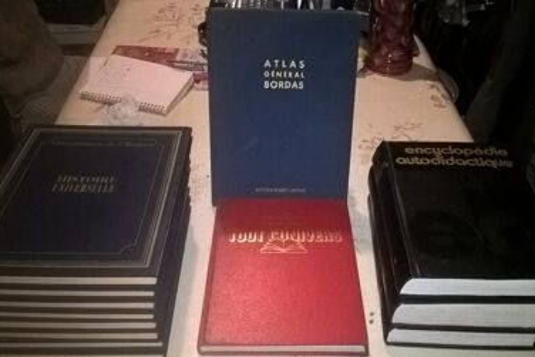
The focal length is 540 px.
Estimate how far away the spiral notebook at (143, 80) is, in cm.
120.4
